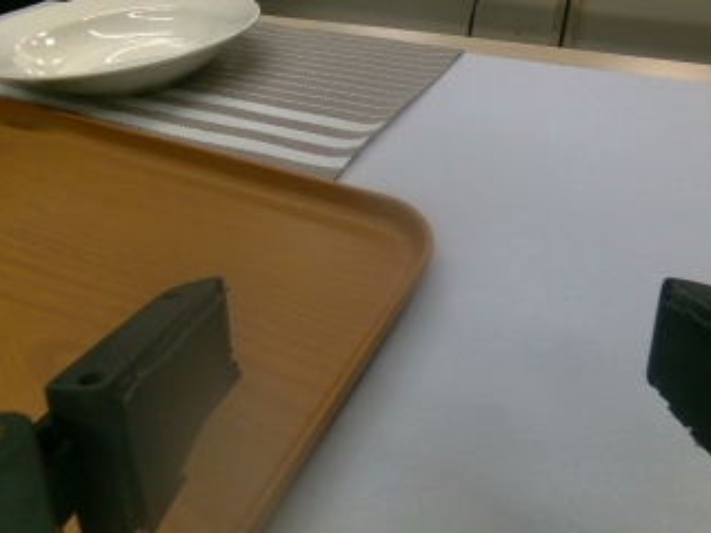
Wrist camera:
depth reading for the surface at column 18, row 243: 0.233 m
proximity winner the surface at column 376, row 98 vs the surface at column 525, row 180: the surface at column 525, row 180
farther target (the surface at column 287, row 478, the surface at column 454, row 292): the surface at column 454, row 292
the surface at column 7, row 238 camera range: 0.236 m
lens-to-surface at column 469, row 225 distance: 0.225 m
